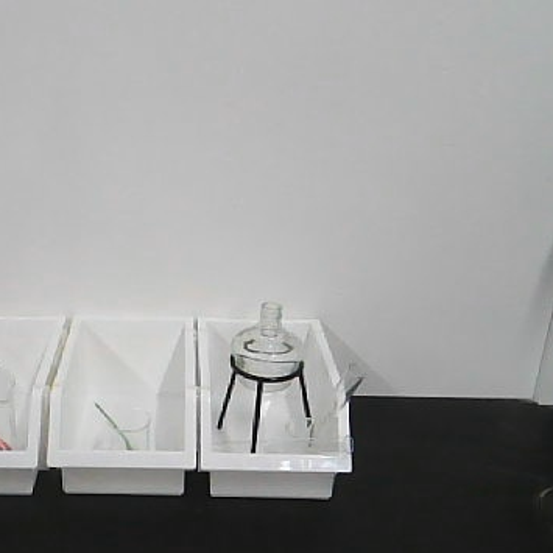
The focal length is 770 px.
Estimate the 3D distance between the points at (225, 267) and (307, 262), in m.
0.101
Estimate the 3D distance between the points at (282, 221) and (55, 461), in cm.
38.7
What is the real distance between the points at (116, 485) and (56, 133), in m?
0.402
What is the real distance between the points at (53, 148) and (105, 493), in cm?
39.5
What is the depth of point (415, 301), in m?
0.957
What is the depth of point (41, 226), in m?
0.924
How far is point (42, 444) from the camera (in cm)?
79.6
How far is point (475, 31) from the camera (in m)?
0.830
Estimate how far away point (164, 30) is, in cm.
83.3
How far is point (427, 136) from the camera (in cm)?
88.0
